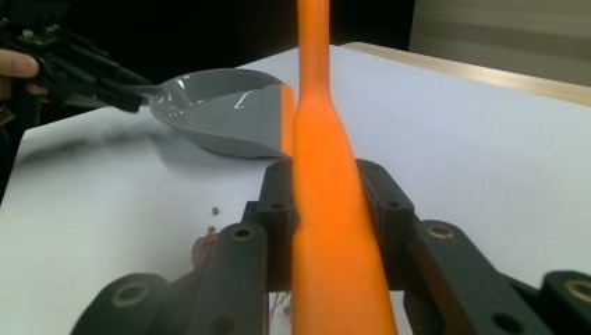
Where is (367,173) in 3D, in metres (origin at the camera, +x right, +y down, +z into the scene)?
(0.023, 0.002, 0.095)

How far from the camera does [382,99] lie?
0.352 metres

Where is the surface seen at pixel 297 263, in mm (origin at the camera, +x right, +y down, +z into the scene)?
(1, 23, 73)

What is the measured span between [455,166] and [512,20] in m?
1.288

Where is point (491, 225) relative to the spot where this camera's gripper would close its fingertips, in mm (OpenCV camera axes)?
(114, 30, 76)

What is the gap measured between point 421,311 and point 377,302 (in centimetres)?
1.0

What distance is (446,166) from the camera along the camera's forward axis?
23.9cm

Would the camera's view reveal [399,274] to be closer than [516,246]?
Yes

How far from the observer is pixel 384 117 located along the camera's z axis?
31.7cm

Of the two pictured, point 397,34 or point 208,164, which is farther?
point 397,34

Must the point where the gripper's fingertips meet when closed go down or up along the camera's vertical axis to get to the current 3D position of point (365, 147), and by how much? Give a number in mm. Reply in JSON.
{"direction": "up", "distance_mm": 24}

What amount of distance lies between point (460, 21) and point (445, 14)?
79 millimetres

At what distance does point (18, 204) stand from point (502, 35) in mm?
1529

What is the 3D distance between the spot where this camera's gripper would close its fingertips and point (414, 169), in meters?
0.156

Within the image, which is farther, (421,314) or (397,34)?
(397,34)

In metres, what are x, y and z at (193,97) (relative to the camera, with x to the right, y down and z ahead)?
(-0.131, -0.090, 0.389)

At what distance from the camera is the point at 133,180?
0.281 metres

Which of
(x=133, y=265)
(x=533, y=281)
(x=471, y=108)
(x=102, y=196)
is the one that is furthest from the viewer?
(x=471, y=108)

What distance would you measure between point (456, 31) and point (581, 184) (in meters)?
1.385

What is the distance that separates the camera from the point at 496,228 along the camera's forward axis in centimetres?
18.6

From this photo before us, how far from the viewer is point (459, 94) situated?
33.6cm

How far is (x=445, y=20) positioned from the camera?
4.435 ft

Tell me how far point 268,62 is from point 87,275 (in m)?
0.426

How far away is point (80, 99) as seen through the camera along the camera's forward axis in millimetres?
288

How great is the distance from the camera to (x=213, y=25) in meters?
0.838

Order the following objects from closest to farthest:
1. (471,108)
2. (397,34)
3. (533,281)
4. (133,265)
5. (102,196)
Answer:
(533,281), (133,265), (102,196), (471,108), (397,34)

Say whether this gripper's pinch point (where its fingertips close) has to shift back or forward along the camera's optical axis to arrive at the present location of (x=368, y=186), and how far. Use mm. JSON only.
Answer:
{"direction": "back", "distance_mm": 24}
